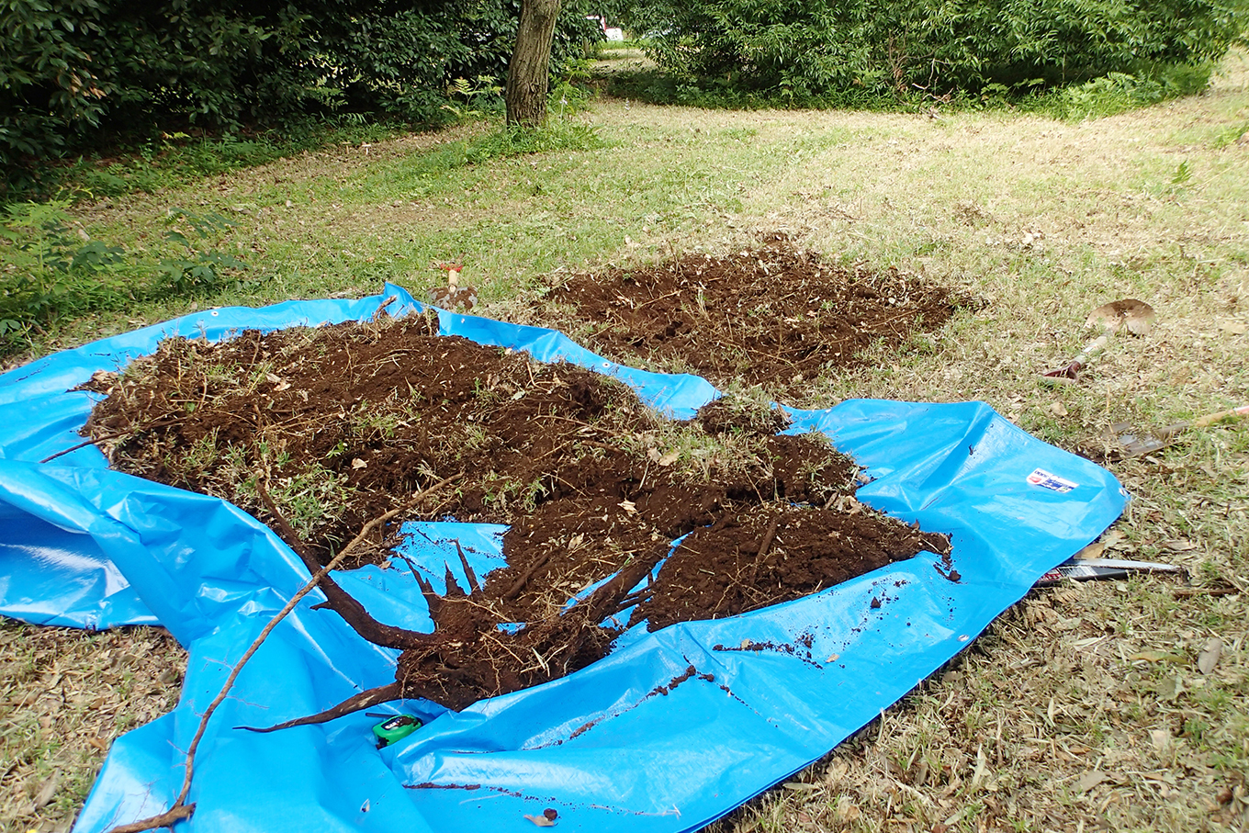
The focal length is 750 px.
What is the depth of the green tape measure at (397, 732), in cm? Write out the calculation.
Endpoints: (377, 746), (423, 723)
Actual span ≈ 13.2 cm
Span in pixels = √((423 − 377)² + (746 − 723)²) = 51 px
Depth = focal length × actual span / span in pixels = 750 × 13.2 / 51 = 194.1 cm
